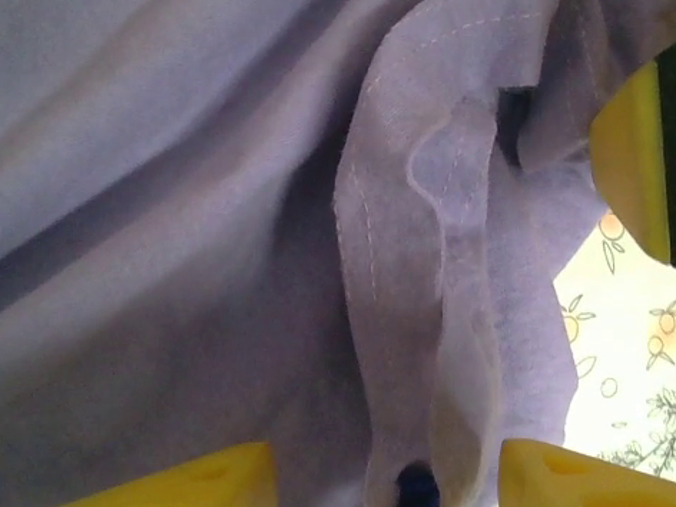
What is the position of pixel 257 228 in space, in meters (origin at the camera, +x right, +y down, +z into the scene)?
(-0.018, -0.006, 0.128)

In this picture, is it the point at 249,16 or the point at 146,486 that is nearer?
the point at 146,486

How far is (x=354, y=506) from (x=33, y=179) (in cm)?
9.6

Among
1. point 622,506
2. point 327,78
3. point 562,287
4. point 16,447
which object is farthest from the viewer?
point 562,287

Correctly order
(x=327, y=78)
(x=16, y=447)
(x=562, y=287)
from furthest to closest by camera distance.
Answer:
(x=562, y=287)
(x=327, y=78)
(x=16, y=447)

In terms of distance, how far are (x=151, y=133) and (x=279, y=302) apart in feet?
0.155

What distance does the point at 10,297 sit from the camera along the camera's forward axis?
0.371 feet

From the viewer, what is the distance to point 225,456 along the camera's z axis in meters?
0.086

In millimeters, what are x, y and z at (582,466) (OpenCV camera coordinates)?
(34, 30, 76)

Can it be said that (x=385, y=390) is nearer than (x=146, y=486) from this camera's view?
No

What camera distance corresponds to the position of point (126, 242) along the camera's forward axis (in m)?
0.118

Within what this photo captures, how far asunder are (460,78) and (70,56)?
85 millimetres

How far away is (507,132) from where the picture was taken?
14.2 centimetres

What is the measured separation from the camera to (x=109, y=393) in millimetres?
115

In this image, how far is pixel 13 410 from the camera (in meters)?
0.108

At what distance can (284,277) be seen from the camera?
0.132 meters

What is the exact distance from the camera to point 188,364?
0.401ft

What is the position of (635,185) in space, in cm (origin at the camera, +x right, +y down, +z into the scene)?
(5.3, -1.2, 9.6)

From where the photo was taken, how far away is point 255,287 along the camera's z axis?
129 millimetres

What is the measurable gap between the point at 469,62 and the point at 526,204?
0.042 meters

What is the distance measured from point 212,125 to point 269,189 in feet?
0.072

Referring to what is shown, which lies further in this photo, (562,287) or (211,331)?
(562,287)
